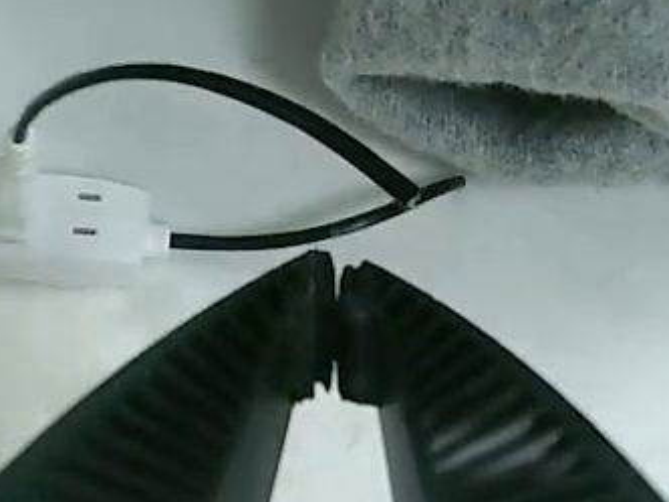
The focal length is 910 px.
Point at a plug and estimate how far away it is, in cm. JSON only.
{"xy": [51, 228], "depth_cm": 26.3}
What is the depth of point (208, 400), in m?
0.095
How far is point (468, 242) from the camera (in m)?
0.329
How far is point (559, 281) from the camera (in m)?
0.331
